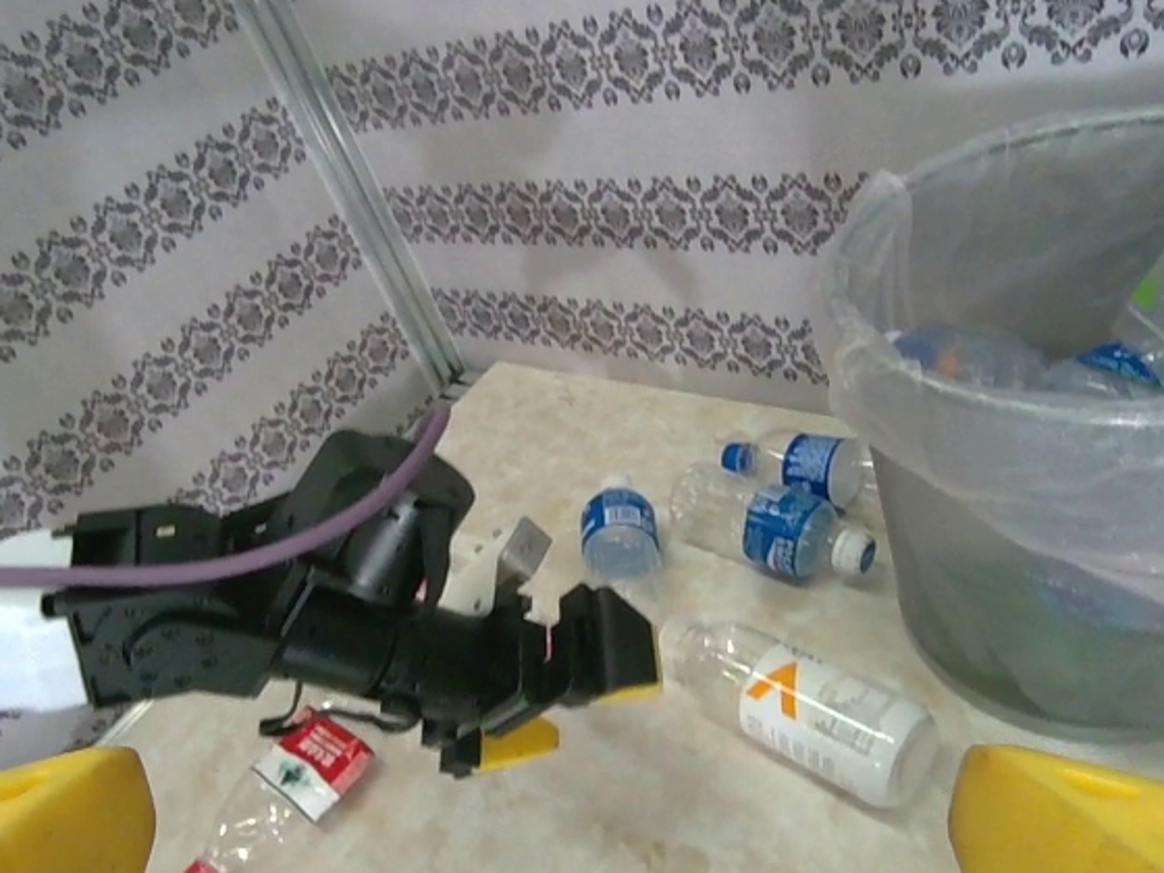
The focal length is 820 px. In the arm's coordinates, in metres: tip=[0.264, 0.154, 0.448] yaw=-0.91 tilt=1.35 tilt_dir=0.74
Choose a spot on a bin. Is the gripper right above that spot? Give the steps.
Bin: at (1046, 489)
Going straight down, the gripper lands: below the image
Gap right in the image ≈ 0.154 m
Gap up in the image ≈ 0.203 m
Image right, in the arm's axes = (cos(yaw), sin(yaw)) = (cos(-0.91), sin(-0.91)) = (0.614, -0.790)
Image up, in the arm's axes = (-sin(yaw), cos(yaw)) = (0.790, 0.614)
Move = gap right · image right + gap up · image up = 0.154 · (0.614, -0.790) + 0.203 · (0.790, 0.614) = (0.255, 0.003) m
Target = tip + move = (0.264, 0.154) + (0.255, 0.003) = (0.519, 0.157) m
Length of the move = √(0.255² + 0.003²) = 0.255 m
Lined up (within 0.02 m)? 0.255 ≥ 0.02, so no
